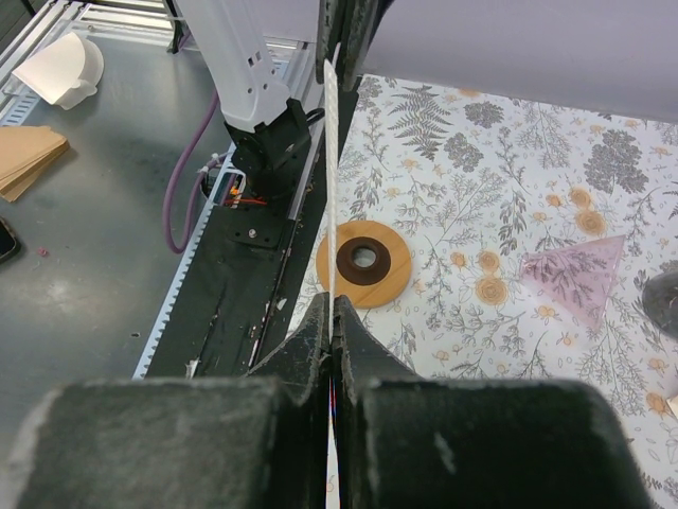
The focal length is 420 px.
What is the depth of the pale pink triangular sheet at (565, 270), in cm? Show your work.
Physical size ≈ 11.5 cm
Edge pixels: (522, 258), (613, 284)
Size in pixels = √((613 − 522)² + (284 − 258)²) = 95 px
Distance from the camera = focal length × physical size / size in pixels = 420 × 11.5 / 95 = 50.8 cm
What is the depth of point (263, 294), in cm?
51.3
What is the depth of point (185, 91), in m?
0.675
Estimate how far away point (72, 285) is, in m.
0.519
